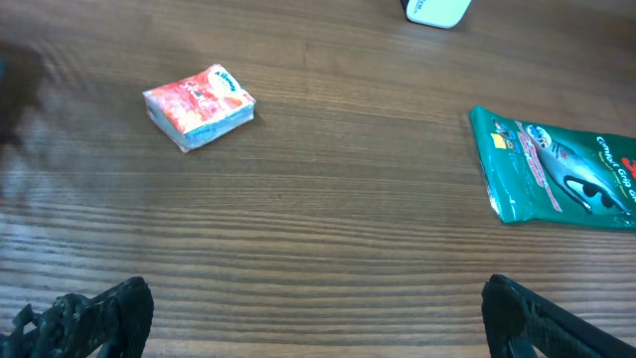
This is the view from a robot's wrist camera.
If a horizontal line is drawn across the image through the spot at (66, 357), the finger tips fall above it.
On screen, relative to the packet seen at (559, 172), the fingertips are lower.
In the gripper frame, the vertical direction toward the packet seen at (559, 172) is down.
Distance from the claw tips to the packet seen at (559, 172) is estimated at 36.9 cm.
